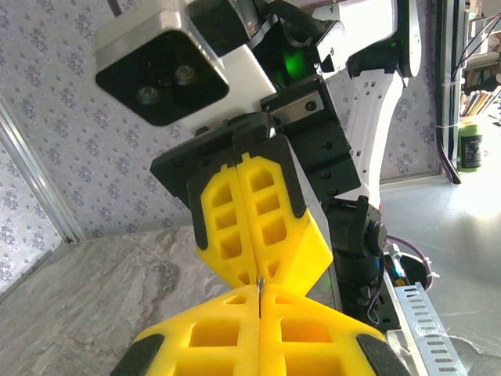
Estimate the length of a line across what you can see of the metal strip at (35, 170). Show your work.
Actual size ≈ 5.3 cm
Edges: (24, 177), (42, 166)
Size in the image = sqrt((42 - 24)^2 + (177 - 166)^2) = 21 px
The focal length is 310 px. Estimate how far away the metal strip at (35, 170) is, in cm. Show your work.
Depth = focal length * actual size / size in the image = 310 * 5.3 / 21 = 78.2 cm
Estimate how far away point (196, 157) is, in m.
0.158
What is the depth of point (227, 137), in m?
0.153
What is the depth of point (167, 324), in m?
0.068
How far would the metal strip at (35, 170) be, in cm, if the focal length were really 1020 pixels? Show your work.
Depth = focal length * actual size / size in the image = 1020 * 5.3 / 21 = 257.4 cm
